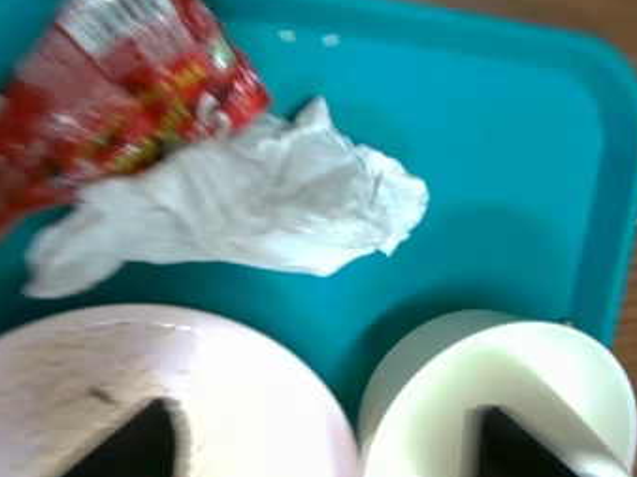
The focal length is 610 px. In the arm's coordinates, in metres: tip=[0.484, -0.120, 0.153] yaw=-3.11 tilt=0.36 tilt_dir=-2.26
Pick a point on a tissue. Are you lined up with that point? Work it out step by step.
Tissue: pixel (277, 198)
Spot straight below the gripper: (239, 247)
Gap right in the picture ≈ 0.013 m
Gap up in the picture ≈ 0.016 m
Picture right, in the arm's axes = (cos(yaw), sin(yaw)) = (cos(-3.11), sin(-3.11)) = (-1.000, -0.032)
Picture up, in the arm's axes = (-sin(yaw), cos(yaw)) = (0.032, -1.000)
Move = gap right * picture right + gap up * picture up = 0.013 * (-1.000, -0.032) + 0.016 * (0.032, -1.000) = (-0.012, -0.016) m
Goal = tip + move = (0.484, -0.120) + (-0.012, -0.016) = (0.472, -0.136) m
Distance to move = sqrt((-0.012)^2 + (-0.016)^2) = 0.02000 m
Lined up (within 0.02 m)? 0.02000 >= 0.02, so no
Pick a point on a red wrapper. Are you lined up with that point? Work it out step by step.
Red wrapper: pixel (134, 82)
Spot straight below the gripper: (239, 247)
Gap right in the picture ≈ -0.033 m
Gap up in the picture ≈ 0.055 m
Picture right, in the arm's axes = (cos(yaw), sin(yaw)) = (cos(-3.11), sin(-3.11)) = (-1.000, -0.032)
Picture up, in the arm's axes = (-sin(yaw), cos(yaw)) = (0.032, -1.000)
Move = gap right * picture right + gap up * picture up = -0.033 * (-1.000, -0.032) + 0.055 * (0.032, -1.000) = (0.035, -0.054) m
Goal = tip + move = (0.484, -0.120) + (0.035, -0.054) = (0.519, -0.174) m
Distance to move = sqrt(0.035^2 + (-0.054)^2) = 0.064 m
Lined up (within 0.02 m)? 0.064 >= 0.02, so no
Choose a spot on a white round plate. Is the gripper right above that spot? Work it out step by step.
White round plate: pixel (10, 415)
Spot straight below the gripper: (239, 247)
Gap right in the picture ≈ -0.085 m
Gap up in the picture ≈ -0.071 m
Picture right, in the arm's axes = (cos(yaw), sin(yaw)) = (cos(-3.11), sin(-3.11)) = (-1.000, -0.032)
Picture up, in the arm's axes = (-sin(yaw), cos(yaw)) = (0.032, -1.000)
Move = gap right * picture right + gap up * picture up = -0.085 * (-1.000, -0.032) + (-0.071) * (0.032, -1.000) = (0.083, 0.074) m
Goal = tip + move = (0.484, -0.120) + (0.083, 0.074) = (0.567, -0.046) m
Distance to move = sqrt(0.083^2 + 0.074^2) = 0.111 m
Lined up (within 0.02 m)? 0.111 >= 0.02, so no
